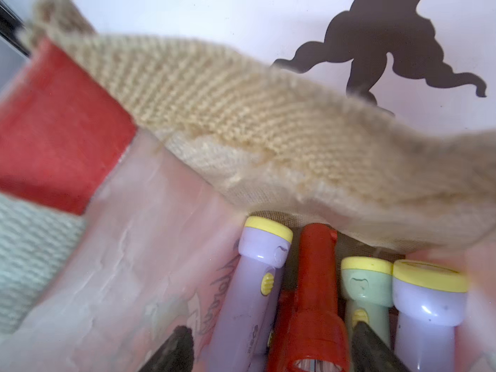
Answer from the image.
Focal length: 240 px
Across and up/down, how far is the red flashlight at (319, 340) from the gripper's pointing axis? 3.0 centimeters to the right; 5.4 centimeters down
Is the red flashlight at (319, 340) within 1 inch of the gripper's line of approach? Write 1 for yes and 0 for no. 0
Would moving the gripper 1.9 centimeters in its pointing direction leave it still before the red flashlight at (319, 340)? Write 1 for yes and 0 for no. 1
